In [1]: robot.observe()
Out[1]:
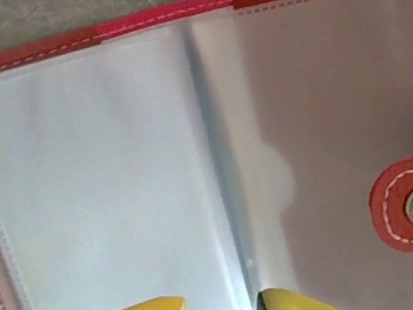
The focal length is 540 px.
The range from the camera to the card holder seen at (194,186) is 14.7 centimeters.
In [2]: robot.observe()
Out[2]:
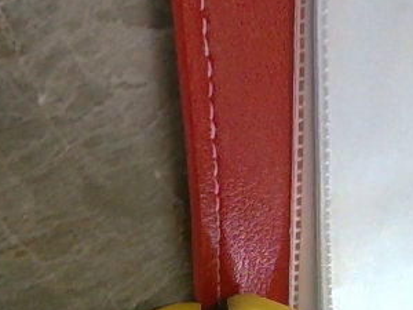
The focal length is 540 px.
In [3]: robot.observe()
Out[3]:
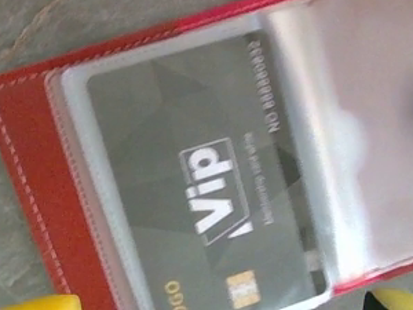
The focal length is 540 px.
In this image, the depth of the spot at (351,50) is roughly 16.5 centimeters.
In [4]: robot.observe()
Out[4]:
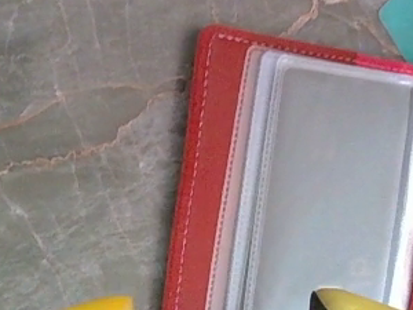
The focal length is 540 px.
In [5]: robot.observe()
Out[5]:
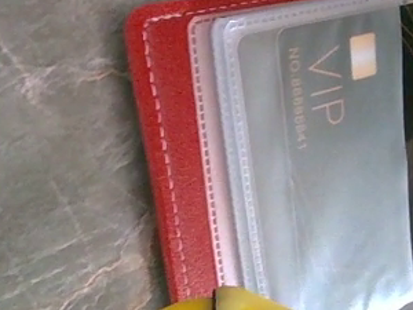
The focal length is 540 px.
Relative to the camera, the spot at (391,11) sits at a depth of 14.6 centimeters.
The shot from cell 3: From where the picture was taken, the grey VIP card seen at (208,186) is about 16.0 centimeters away.
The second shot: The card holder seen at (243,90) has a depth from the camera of 7.8 centimeters.
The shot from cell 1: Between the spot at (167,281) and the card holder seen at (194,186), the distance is 2.6 centimeters.
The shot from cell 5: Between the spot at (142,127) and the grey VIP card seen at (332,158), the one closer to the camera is the spot at (142,127).
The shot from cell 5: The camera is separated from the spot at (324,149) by 14.1 centimeters.
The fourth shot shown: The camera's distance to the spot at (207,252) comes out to 16.8 centimeters.
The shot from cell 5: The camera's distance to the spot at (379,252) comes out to 16.1 centimeters.
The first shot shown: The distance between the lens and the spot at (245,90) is 14.2 centimeters.
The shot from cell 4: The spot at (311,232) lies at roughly 17.7 centimeters from the camera.
